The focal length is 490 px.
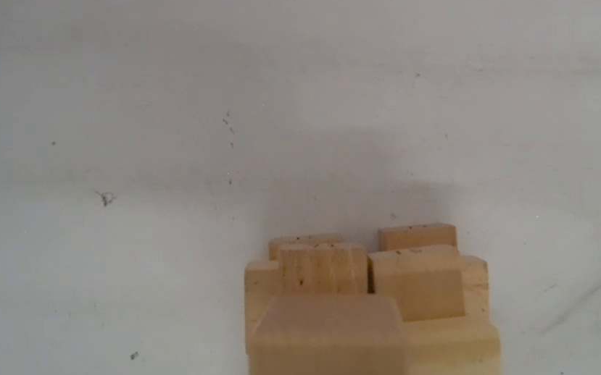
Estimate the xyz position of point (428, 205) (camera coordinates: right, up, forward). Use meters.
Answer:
(0.047, -0.006, 0.175)

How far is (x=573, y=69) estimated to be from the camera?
0.574 feet

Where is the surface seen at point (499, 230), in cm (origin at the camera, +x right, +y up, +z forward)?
(7.4, -1.5, 17.5)

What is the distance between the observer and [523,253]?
175mm

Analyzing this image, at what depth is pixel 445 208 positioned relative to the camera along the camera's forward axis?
6.89 inches

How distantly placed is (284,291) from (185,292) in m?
0.057

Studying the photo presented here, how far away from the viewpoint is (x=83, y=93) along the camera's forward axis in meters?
0.176

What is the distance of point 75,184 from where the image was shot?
176 mm

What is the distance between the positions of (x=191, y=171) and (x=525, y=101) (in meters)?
0.124

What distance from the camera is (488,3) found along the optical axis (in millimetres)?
175

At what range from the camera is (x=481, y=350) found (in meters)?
0.118

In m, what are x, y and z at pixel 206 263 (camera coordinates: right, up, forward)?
(-0.033, -0.025, 0.176)

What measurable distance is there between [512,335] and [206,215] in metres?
0.119

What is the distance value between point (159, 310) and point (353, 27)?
117 millimetres

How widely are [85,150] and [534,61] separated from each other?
16.4 centimetres

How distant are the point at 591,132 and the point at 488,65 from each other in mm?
45

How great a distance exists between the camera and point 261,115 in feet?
0.577

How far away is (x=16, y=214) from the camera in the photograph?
0.176 metres
